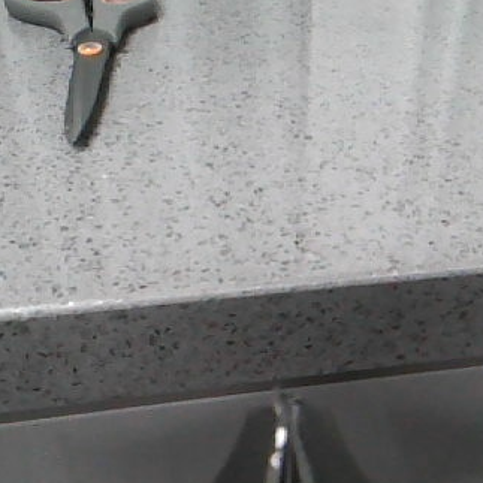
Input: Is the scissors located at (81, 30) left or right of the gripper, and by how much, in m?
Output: left by 0.098 m
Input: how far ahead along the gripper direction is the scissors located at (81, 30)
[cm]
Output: 27.6 cm
